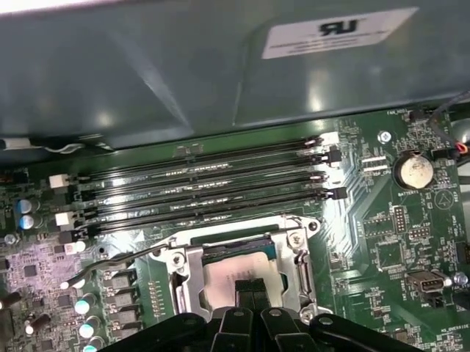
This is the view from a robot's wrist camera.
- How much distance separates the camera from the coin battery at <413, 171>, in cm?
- Around 17.2 centimetres.
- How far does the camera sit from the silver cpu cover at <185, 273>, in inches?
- Around 6.6 inches.
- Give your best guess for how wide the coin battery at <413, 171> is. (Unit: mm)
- Around 23 millimetres.
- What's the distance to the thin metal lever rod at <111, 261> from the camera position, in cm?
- Around 16.5 centimetres.
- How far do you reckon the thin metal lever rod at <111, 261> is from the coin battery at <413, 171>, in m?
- Around 0.184 metres.
